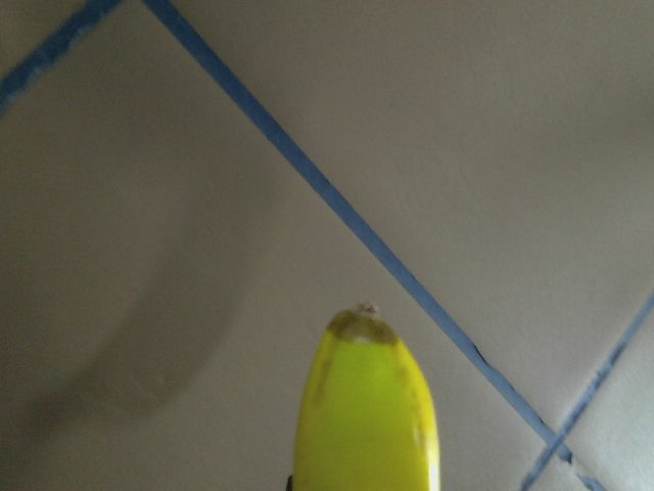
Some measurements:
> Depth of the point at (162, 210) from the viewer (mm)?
245
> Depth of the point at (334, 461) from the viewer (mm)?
122
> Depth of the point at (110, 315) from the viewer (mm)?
242
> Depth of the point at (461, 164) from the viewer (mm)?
306
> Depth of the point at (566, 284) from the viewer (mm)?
350
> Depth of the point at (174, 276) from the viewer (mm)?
251
